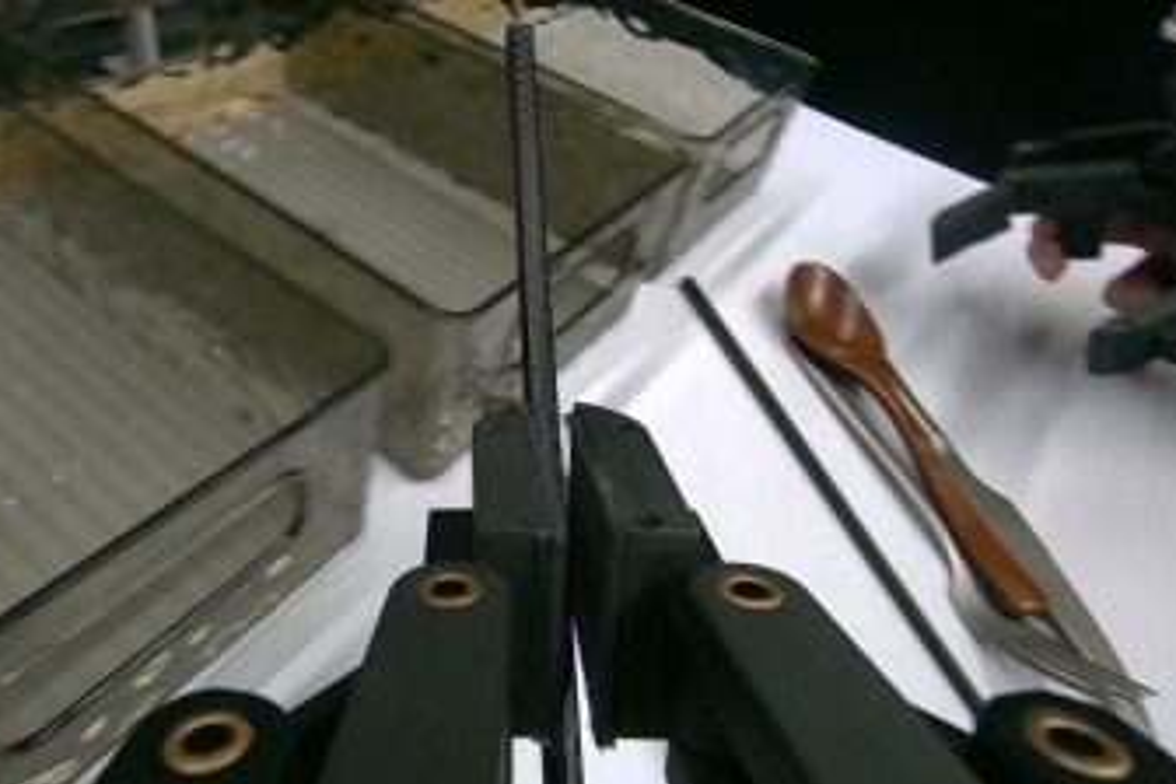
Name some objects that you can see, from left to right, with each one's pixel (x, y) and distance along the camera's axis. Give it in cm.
1. clear gray plastic bin: [719, 92], 44.5 cm
2. brown wooden spoon: [827, 316], 34.7 cm
3. silver fork: [1027, 642], 25.7 cm
4. silver knife: [1072, 621], 26.4 cm

